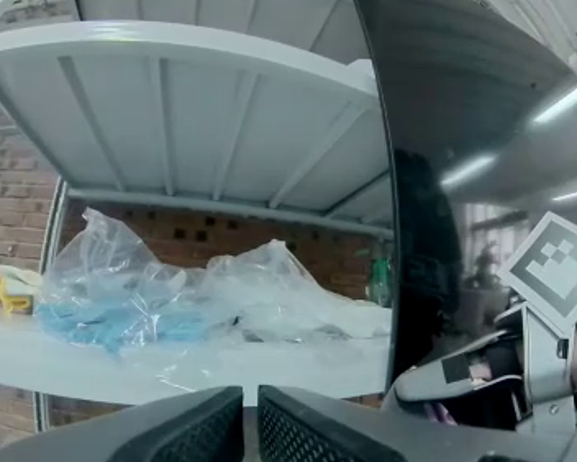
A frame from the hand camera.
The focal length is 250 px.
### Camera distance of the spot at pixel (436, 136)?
It's roughly 27.3 centimeters from the lens.

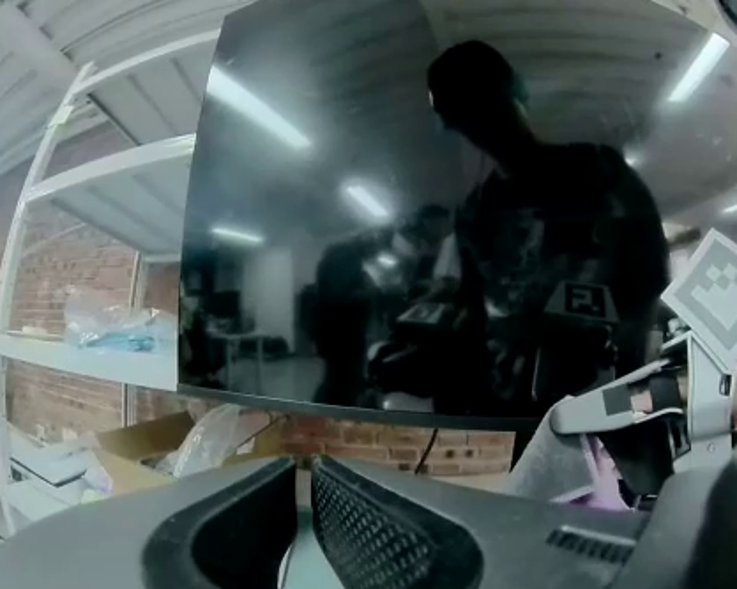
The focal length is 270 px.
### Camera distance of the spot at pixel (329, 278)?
It's roughly 28.0 centimeters from the lens.

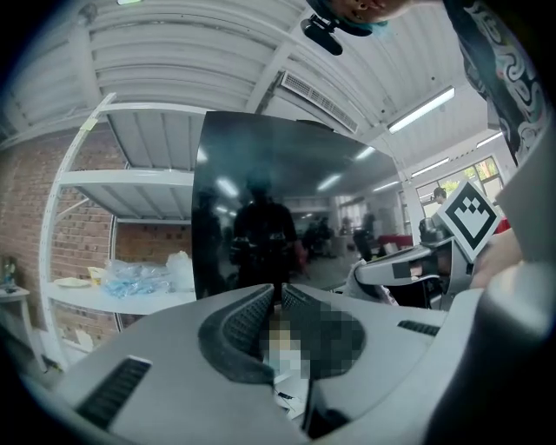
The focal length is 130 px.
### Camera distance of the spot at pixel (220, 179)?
It's roughly 37.7 centimeters from the lens.

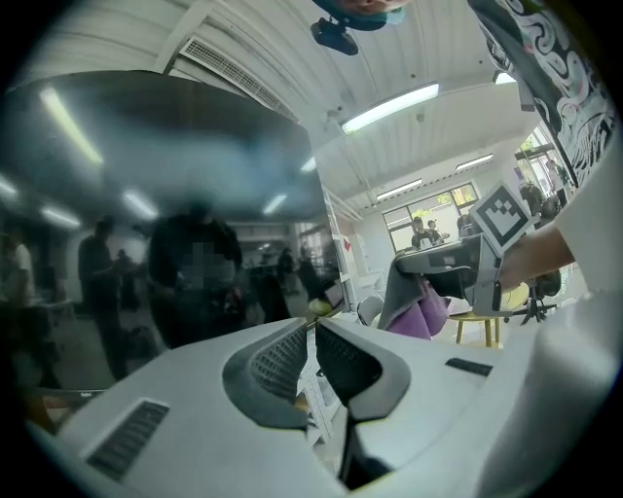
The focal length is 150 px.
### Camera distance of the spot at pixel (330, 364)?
It's roughly 8.6 centimeters from the lens.

